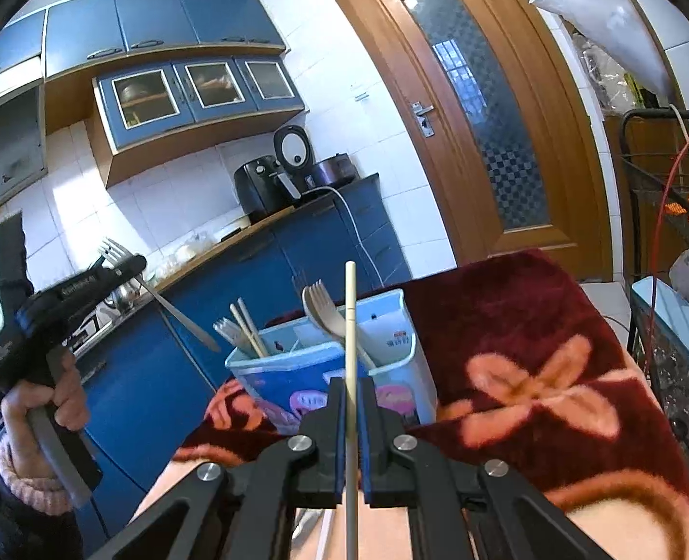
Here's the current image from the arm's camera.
When you look at this picture and think about how far things are from the camera, which would you say is nearer, the surface at [566, 200] or the surface at [428, 263]?
the surface at [566, 200]
When you look at this picture and think about how far things are from the camera, which would you say is nearer, the surface at [579, 375] or the surface at [119, 214]?
the surface at [579, 375]
When you look at this picture and think about how far things are from the camera, which would you say is nearer, the surface at [266, 316] or the surface at [446, 137]?
the surface at [266, 316]
